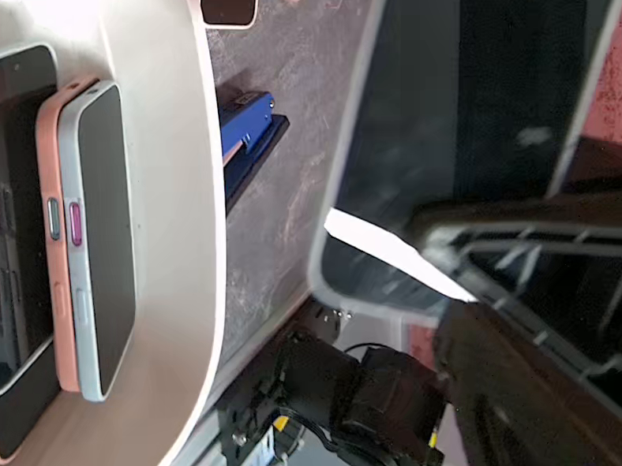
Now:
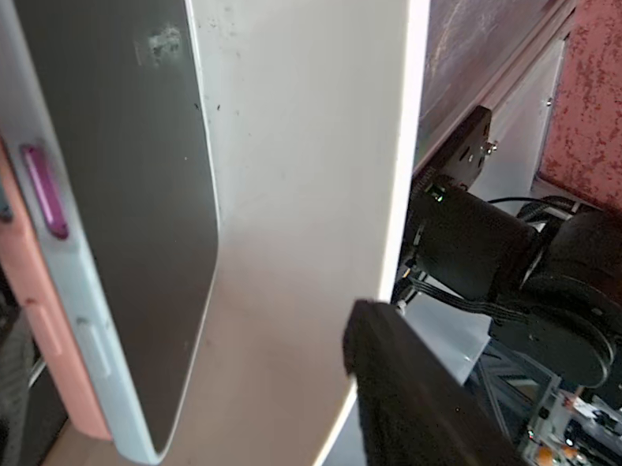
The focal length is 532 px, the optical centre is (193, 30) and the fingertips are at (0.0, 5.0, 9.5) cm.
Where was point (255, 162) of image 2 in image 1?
[153, 255]
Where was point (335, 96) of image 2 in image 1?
[189, 211]
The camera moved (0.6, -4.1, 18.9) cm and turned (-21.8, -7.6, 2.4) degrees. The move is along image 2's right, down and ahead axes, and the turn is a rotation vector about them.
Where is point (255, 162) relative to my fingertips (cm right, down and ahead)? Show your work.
In image 1: (153, 255)
Lens distortion: small, but non-square pixels can throw off triangulation
Depth by eye ≈ 17.3 cm
Right of the camera ≈ 2.0 cm
Down from the camera ≈ 4.0 cm
From the fingertips = (right, down, depth) − fingertips = (2.0, 4.0, 17.3) − (0.0, 5.0, 9.5) = (2.0, -1.0, 7.8) cm
If I closed now, would that point be between the fingertips? no
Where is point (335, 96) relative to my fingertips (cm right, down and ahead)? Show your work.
In image 1: (189, 211)
Lens distortion: small, but non-square pixels can throw off triangulation
Depth by eye ≈ 14.0 cm
Right of the camera = (x − centre x) × depth ÷ focal length = (335 − 193) × 14.0 ÷ 532 = 3.7 cm
Down from the camera = (y − centre y) × depth ÷ focal length = (96 − 30) × 14.0 ÷ 532 = 1.7 cm
From the fingertips = (right, down, depth) − fingertips = (3.7, 1.7, 14.0) − (0.0, 5.0, 9.5) = (3.7, -3.3, 4.5) cm
If I closed now, would that point be between the fingertips? no
